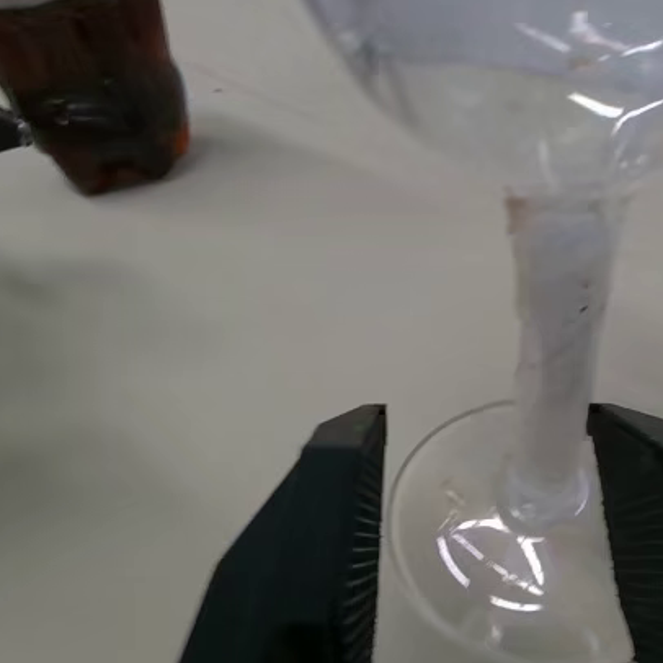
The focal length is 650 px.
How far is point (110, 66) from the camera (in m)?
0.248
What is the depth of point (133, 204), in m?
0.287
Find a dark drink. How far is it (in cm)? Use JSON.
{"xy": [84, 67], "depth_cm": 24.4}
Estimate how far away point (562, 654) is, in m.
0.125
